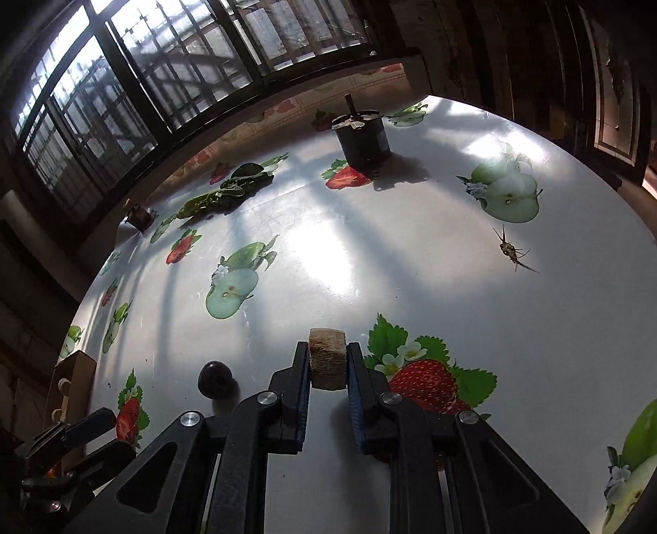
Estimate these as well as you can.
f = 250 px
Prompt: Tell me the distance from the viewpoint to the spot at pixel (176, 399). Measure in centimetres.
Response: 16.5 cm

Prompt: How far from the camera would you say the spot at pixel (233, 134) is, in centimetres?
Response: 48.2 cm

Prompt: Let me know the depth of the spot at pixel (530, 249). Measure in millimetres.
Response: 129 mm

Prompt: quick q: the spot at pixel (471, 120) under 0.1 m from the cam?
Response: No

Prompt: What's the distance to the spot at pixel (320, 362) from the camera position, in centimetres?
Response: 10.5 cm

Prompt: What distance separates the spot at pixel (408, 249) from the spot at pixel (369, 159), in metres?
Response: 0.145 m

